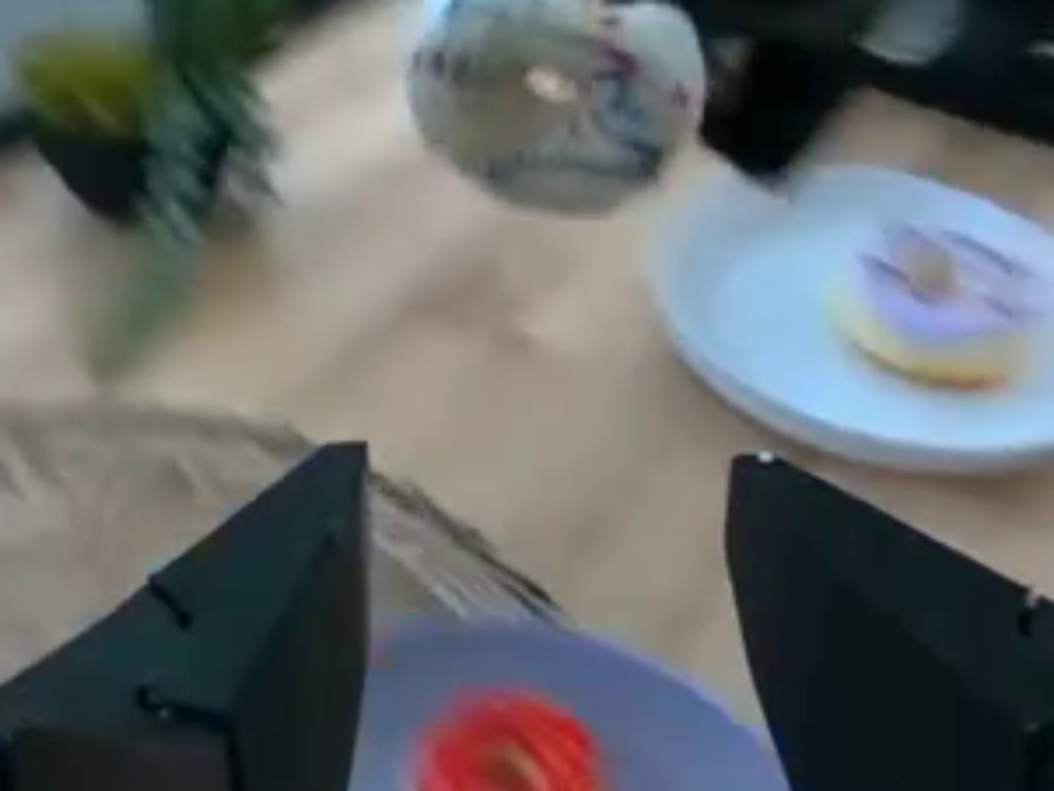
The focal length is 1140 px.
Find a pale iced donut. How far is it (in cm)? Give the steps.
Position in the image: (558, 78)
Opposite edges: (418, 26), (679, 145)
Span in the image = √((679 - 418)² + (145 - 26)²) = 287 px
Physical span ≈ 4.6 cm
Distance from the camera = focal length · physical span / span in the image = 1140 · 4.6 / 287 = 18.3 cm
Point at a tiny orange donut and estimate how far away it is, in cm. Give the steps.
Position in the image: (509, 757)
Opposite edges: (418, 780), (600, 780)
Span in the image = 600 - 418 = 182 px
Physical span ≈ 4.8 cm
Distance from the camera = focal length · physical span / span in the image = 1140 · 4.8 / 182 = 30.1 cm
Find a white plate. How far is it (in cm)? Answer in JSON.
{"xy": [758, 250], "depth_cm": 53.6}
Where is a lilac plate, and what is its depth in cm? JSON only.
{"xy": [688, 757], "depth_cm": 30.5}
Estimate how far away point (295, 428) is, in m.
0.422
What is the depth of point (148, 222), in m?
0.516
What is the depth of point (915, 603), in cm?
7.5
